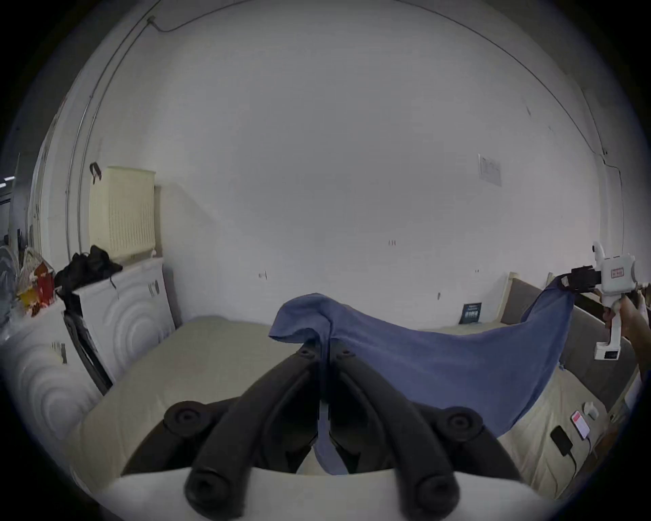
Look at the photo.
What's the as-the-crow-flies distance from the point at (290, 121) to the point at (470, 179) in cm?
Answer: 102.5 cm
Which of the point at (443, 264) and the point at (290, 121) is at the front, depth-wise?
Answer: The point at (290, 121)
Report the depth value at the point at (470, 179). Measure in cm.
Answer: 83.5 cm
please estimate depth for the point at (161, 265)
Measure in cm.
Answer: 80.8 cm
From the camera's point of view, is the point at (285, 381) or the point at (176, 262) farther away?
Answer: The point at (176, 262)
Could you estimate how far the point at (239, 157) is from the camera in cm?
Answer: 80.5 cm
